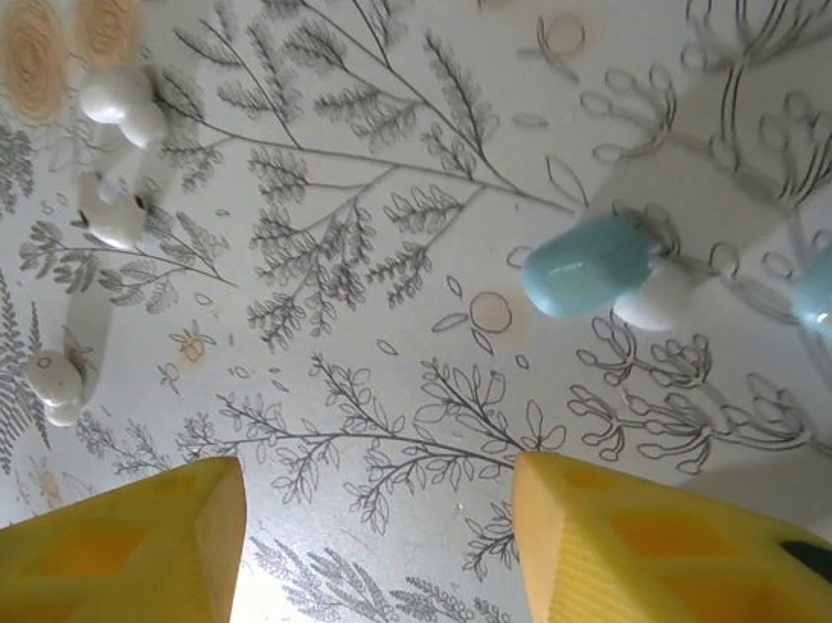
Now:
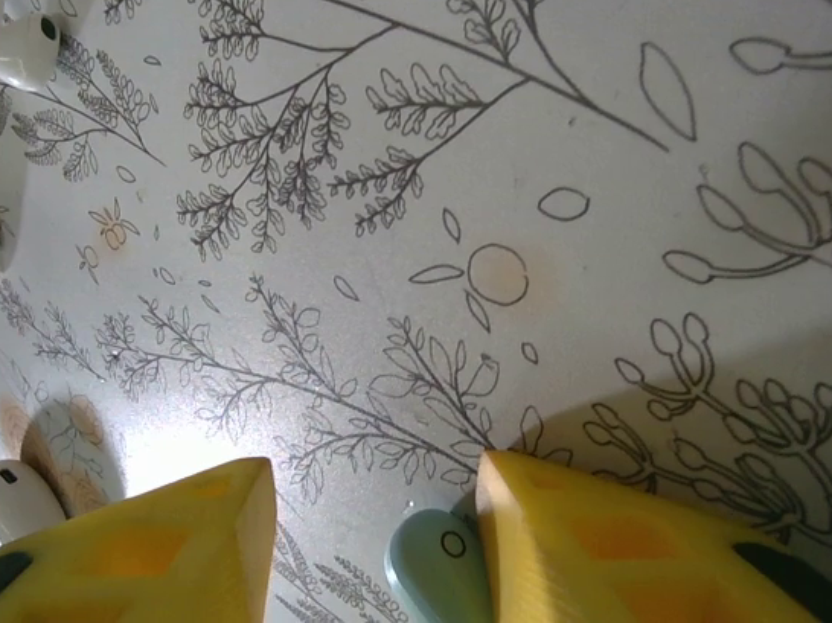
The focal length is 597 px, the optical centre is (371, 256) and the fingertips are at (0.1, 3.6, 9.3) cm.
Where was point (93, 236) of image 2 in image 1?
[174, 354]
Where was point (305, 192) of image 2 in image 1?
[348, 284]
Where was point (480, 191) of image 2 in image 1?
[469, 259]
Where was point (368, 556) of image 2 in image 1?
[433, 567]
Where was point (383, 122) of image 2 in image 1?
[397, 227]
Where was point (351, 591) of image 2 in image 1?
[424, 606]
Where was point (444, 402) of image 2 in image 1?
[471, 415]
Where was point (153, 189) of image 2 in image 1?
[226, 306]
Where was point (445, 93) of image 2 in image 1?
[436, 202]
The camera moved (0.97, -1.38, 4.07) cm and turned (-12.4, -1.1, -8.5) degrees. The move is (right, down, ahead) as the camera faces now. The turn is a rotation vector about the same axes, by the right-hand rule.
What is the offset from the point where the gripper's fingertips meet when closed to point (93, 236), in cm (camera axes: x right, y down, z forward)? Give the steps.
Match in image 1: (174, 354)
Lens distortion: small
Corrected for the turn = (174, 354) rotated by (12.4, 1.1, 8.5) degrees = (185, 195)
Disparity in x = 185 - 93 = 92 px
Pixels from centre = 185 - 371 = -186 px
Depth = (focal length * move right - pixels from centre * move ahead) / disparity = (597 * 0.97 - (-186) * 4.07) / 92 = (579.09 - (-757.02)) / 92 = 1336.11 / 92 = 14.5 cm
Right of the camera = (x - centre x) * depth / focal length = (93 - 371) * 14.5 / 597 = -6.8 cm
Down from the camera = (y - centre y) * depth / focal length = (236 - 256) * 14.5 / 597 = -0.5 cm
From the fingertips = (right, down, depth) - fingertips = (-6.8, -0.5, 14.5) - (0.1, 3.6, 9.3) = (-6.9, -4.1, 5.2) cm
Would the fingertips close on that exact spot? no
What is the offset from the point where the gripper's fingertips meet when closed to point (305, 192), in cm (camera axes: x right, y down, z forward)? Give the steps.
Match in image 1: (348, 284)
Lens distortion: small
Corrected for the turn = (348, 284) rotated by (12.4, 1.1, 8.5) degrees = (365, 151)
Disparity in x = 365 - 305 = 60 px
Pixels from centre = 365 - 371 = -6 px
Depth = (focal length * move right - pixels from centre * move ahead) / disparity = (597 * 0.97 - (-6) * 4.07) / 60 = (579.09 - (-24.42)) / 60 = 603.51 / 60 = 10.1 cm
Right of the camera = (x - centre x) * depth / focal length = (305 - 371) * 10.1 / 597 = -1.1 cm
Down from the camera = (y - centre y) * depth / focal length = (192 - 256) * 10.1 / 597 = -1.1 cm
From the fingertips = (right, down, depth) - fingertips = (-1.1, -1.1, 10.1) - (0.1, 3.6, 9.3) = (-1.2, -4.7, 0.8) cm
Would the fingertips close on that exact spot? no
